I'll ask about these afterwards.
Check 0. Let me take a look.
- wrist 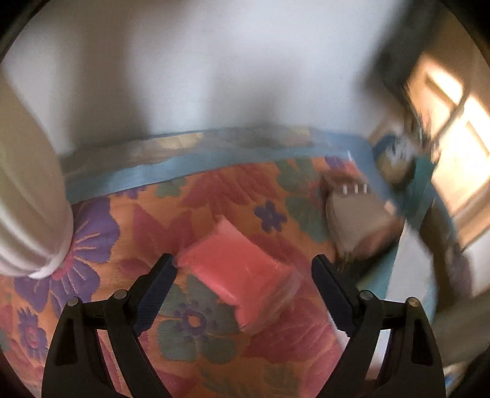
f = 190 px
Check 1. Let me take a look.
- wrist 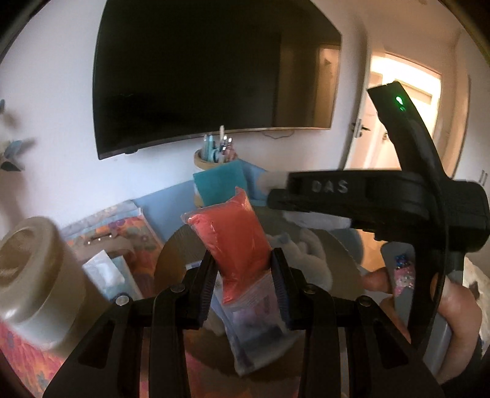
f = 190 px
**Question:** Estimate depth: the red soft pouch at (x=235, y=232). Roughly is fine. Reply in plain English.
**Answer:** 0.11 m or so.

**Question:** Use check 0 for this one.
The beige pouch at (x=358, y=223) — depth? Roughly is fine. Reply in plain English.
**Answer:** Roughly 0.14 m.

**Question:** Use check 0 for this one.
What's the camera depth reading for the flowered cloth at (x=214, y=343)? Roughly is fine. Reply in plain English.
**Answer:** 0.09 m or so.

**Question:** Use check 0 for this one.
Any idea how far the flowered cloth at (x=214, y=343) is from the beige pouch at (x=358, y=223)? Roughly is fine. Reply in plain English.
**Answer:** ~0.15 m

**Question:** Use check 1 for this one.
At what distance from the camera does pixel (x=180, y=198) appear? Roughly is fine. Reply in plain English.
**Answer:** Looks like 0.46 m.

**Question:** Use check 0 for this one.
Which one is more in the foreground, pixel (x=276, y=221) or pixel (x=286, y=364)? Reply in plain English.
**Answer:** Should be pixel (x=286, y=364).

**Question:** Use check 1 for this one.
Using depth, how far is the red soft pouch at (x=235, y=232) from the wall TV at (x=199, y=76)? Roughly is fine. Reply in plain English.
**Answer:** 0.33 m or so.

